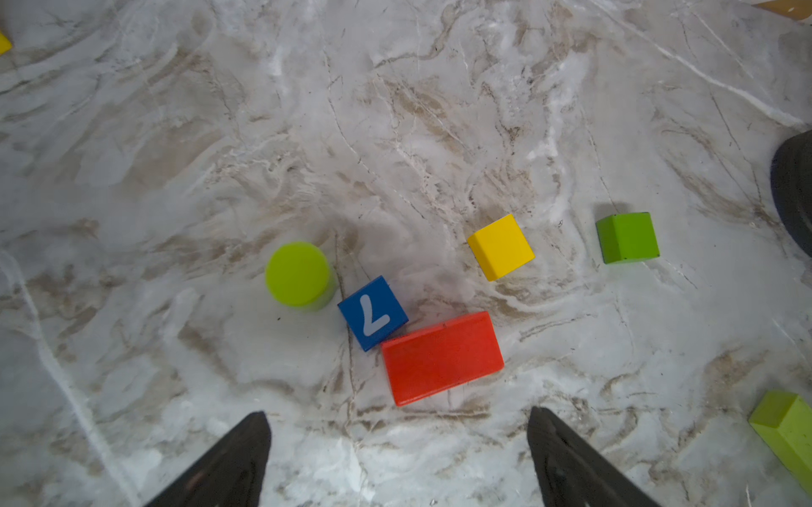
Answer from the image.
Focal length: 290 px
After applying np.flipud to the image, which would appear higher, the lime cylinder at [300, 277] or the red block at [446, 354]?
A: the red block
B: the lime cylinder
Answer: A
From the viewpoint of someone standing in front of the camera but facing away from the lens, on which side, left or right, does the lime cylinder at [300, 277] sit relative to the red block at [446, 354]?
A: right
B: left
Answer: B
If you extend the line from the red block at [446, 354] through the lime cylinder at [300, 277] beyond the lime cylinder at [300, 277], does it keep heading right or left horizontally?
A: right
B: left
Answer: B
